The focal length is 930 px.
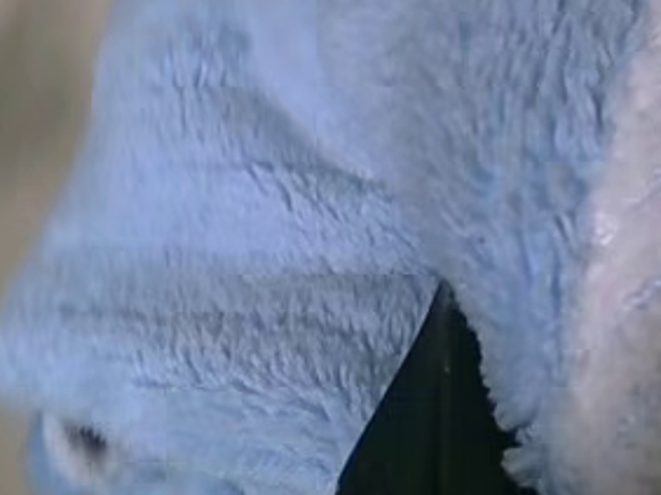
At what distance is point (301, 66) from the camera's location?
0.372 ft

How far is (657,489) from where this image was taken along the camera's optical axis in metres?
0.059

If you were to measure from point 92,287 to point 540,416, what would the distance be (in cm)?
8.6

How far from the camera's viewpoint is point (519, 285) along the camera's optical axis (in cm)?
6.5

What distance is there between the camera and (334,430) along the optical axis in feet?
0.314

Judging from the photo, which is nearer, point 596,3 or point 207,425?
point 596,3

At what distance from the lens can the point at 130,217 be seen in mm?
138

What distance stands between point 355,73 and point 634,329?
0.048 metres

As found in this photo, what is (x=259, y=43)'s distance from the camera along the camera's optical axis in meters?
0.126

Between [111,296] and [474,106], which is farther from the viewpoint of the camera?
[111,296]

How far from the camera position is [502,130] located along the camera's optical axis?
6.7cm

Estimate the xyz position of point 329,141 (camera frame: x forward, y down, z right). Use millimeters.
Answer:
(108, -12, 0)

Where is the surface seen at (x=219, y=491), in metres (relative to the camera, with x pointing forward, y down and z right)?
(0.112, 0.028, -0.013)

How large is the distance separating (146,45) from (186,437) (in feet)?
0.213

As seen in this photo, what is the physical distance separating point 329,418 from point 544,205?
0.135 feet

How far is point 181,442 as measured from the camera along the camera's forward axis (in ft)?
0.370

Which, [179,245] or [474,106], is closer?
[474,106]

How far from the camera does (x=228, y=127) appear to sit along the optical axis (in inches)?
4.92

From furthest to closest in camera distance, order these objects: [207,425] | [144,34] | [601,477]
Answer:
[144,34] → [207,425] → [601,477]

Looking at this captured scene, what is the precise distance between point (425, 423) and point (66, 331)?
7.9cm

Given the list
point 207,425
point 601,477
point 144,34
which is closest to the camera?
point 601,477

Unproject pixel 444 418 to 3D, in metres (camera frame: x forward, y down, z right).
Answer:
(0.064, 0.012, 0.008)

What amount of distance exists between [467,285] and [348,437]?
0.033 m
